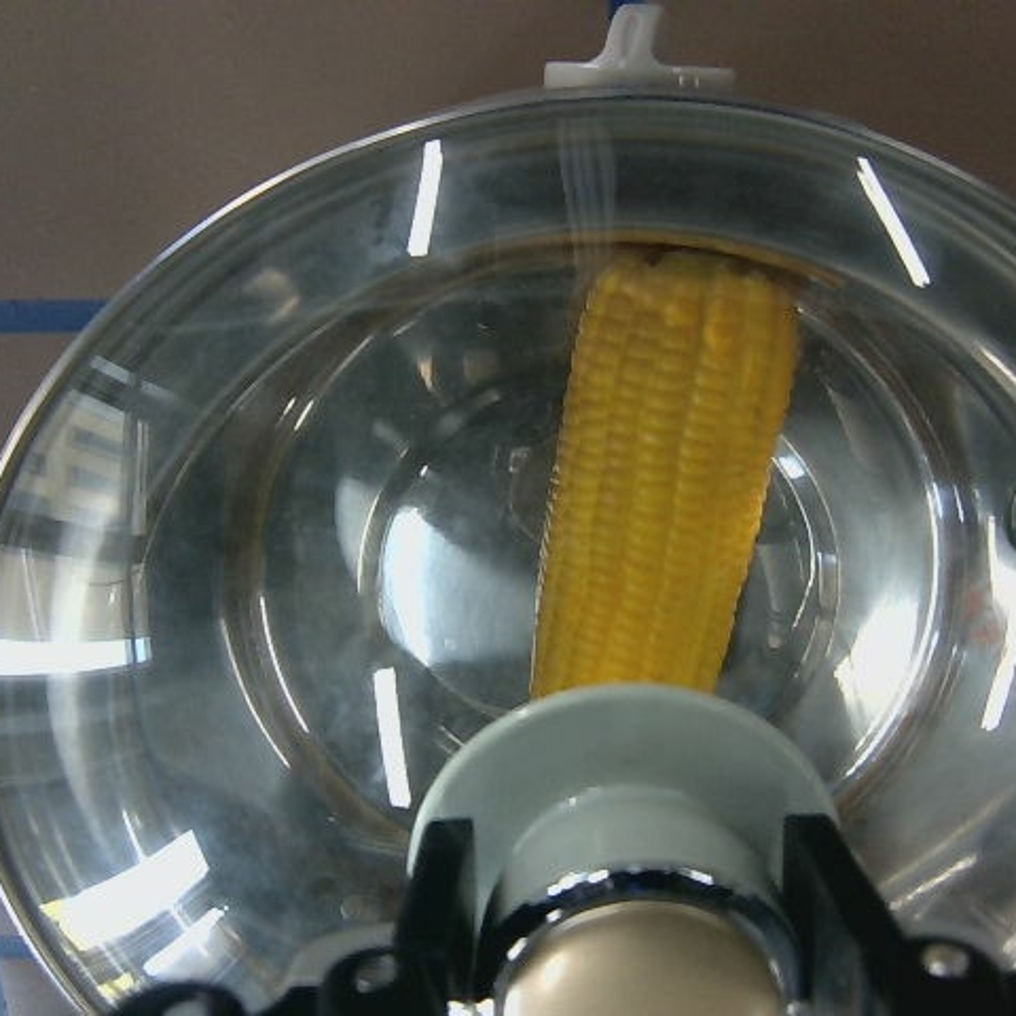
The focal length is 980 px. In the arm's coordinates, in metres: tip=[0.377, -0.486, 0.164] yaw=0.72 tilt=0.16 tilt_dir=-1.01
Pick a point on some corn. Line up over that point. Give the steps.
Corn: at (688, 339)
Where the gripper would land: (611, 682)
Error right in the image ≈ 0.016 m
Error up in the image ≈ 0.080 m
Image right, in the arm's axes = (cos(yaw), sin(yaw)) = (cos(0.72), sin(0.72)) = (0.752, 0.659)
Image up, in the arm's axes = (-sin(yaw), cos(yaw)) = (-0.659, 0.752)
Move = error right × image right + error up × image up = 0.016 × (0.752, 0.659) + 0.080 × (-0.659, 0.752) = (-0.041, 0.071) m
Target = tip + move = (0.377, -0.486) + (-0.041, 0.071) = (0.336, -0.415) m
Distance to move = √((-0.041)² + 0.071²) = 0.082 m
Already lined up (within 0.02 m)? 0.082 ≥ 0.02, so no
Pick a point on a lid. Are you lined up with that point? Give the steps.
Lid: at (246, 612)
Where the gripper would land: (611, 682)
Error right in the image ≈ -0.091 m
Error up in the image ≈ 0.012 m
Image right, in the arm's axes = (cos(yaw), sin(yaw)) = (cos(0.72), sin(0.72)) = (0.752, 0.659)
Image up, in the arm's axes = (-sin(yaw), cos(yaw)) = (-0.659, 0.752)
Move = error right × image right + error up × image up = -0.091 × (0.752, 0.659) + 0.012 × (-0.659, 0.752) = (-0.076, -0.051) m
Target = tip + move = (0.377, -0.486) + (-0.076, -0.051) = (0.301, -0.537) m
Distance to move = √((-0.076)² + (-0.051)²) = 0.092 m
Lined up (within 0.02 m)? 0.092 ≥ 0.02, so no
